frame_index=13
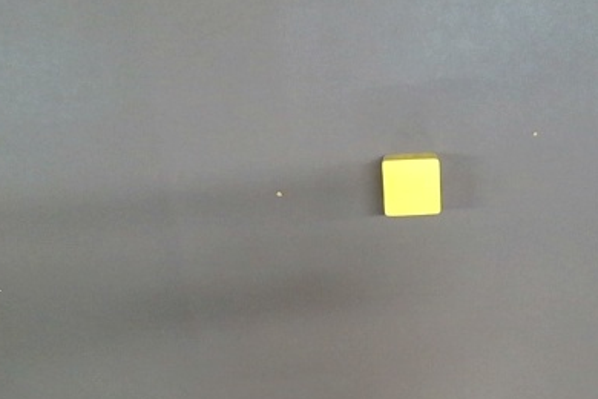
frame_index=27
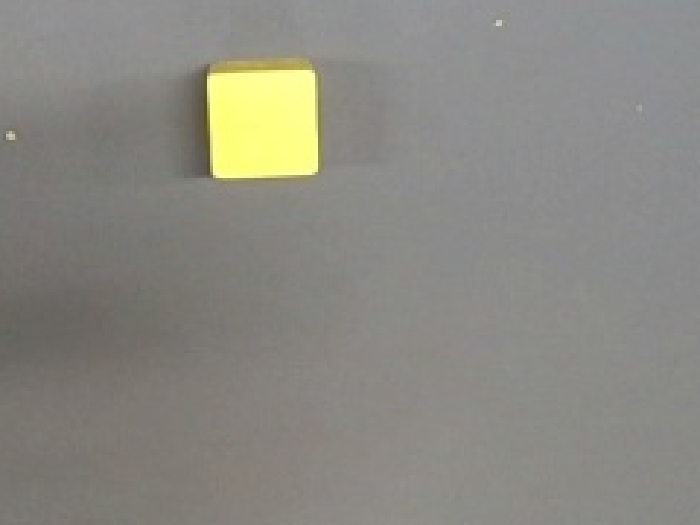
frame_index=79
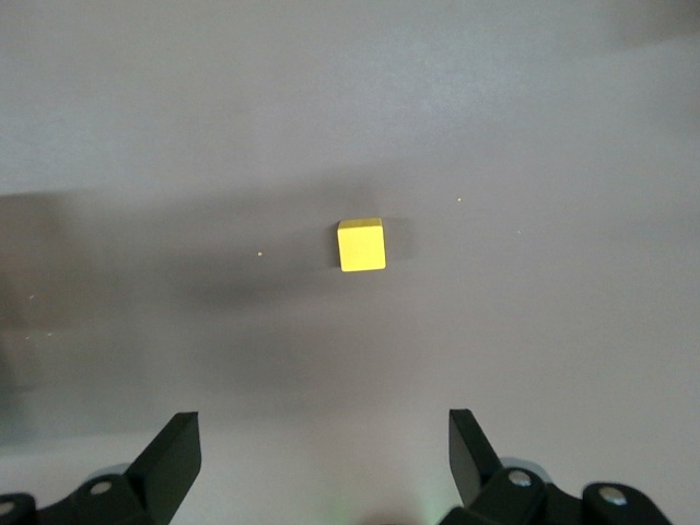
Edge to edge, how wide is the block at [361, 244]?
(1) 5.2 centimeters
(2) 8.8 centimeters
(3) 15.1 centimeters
(1) 5.2 centimeters

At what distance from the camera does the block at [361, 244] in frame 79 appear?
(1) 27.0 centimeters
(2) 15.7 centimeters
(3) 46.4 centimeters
(3) 46.4 centimeters

